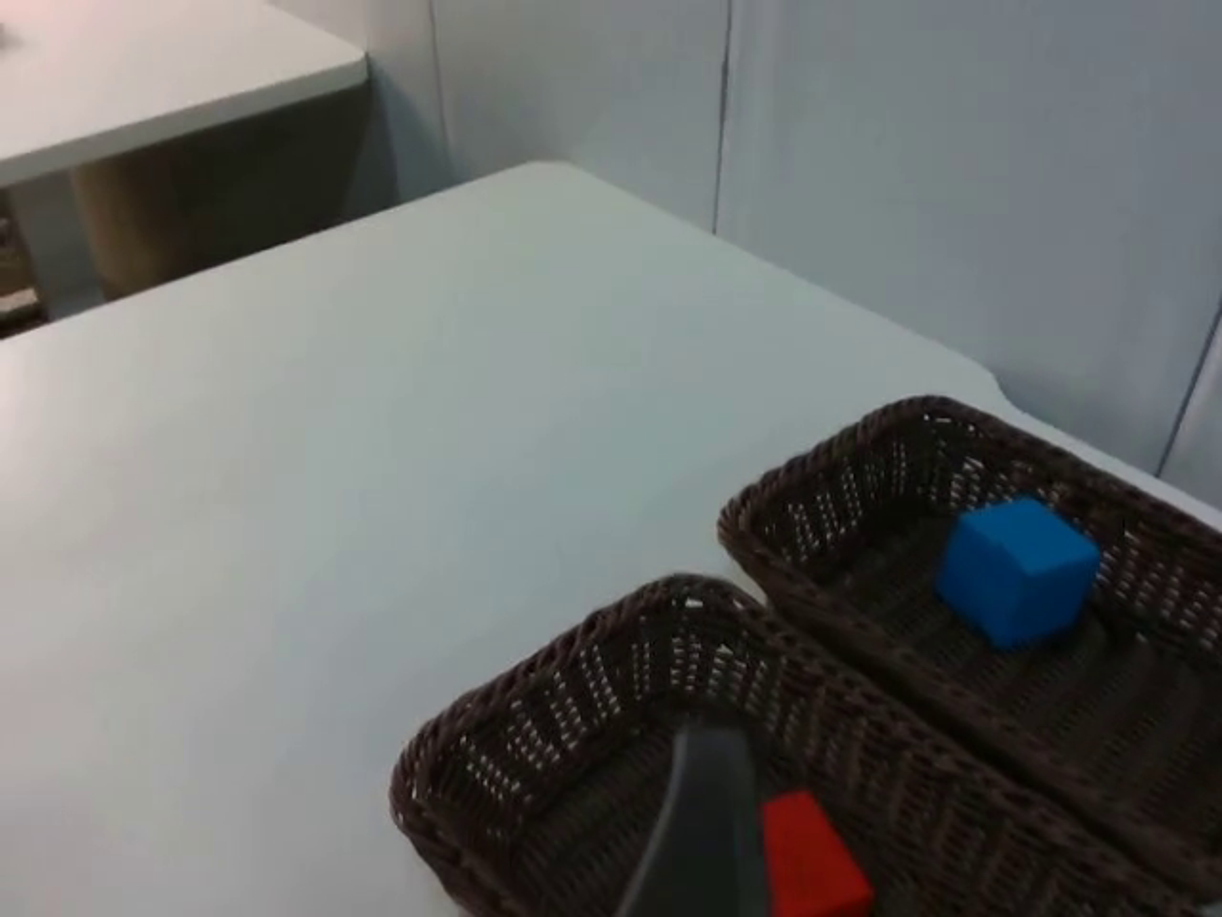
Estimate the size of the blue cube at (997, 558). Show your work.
Real size ≈ 7.5 cm
Edges: (955, 527), (1075, 618)
Apparent size = √((1075 - 955)² + (618 - 527)²) = 151 px
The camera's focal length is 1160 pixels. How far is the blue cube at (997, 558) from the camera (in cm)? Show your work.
Depth = focal length × real size / apparent size = 1160 × 7.5 / 151 = 57.6 cm
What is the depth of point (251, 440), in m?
0.740
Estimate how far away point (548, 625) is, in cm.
61.4
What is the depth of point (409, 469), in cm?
71.9
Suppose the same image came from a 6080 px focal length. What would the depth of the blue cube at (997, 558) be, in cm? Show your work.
Depth = focal length × real size / apparent size = 6080 × 7.5 / 151 = 302.0 cm
